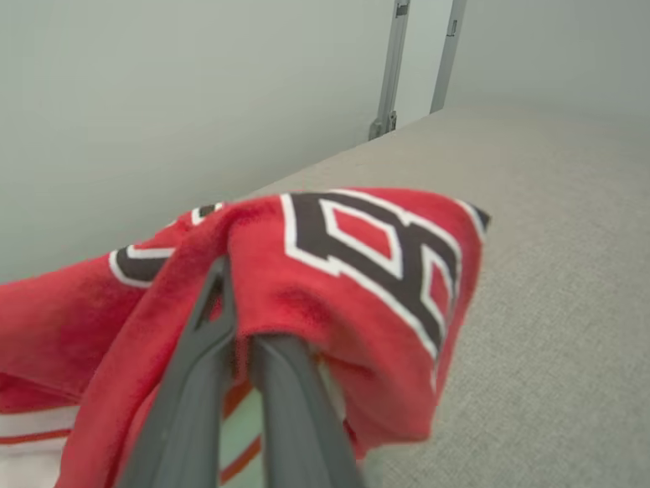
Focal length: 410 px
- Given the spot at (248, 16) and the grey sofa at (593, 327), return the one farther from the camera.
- the spot at (248, 16)
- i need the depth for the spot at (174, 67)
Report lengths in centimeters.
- 63.9 cm
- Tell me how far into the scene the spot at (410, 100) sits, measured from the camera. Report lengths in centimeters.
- 120.5 cm
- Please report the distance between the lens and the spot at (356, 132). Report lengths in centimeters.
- 117.8 cm
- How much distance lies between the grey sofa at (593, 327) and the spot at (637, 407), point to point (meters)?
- 0.067 m
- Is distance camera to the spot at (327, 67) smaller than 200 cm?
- yes
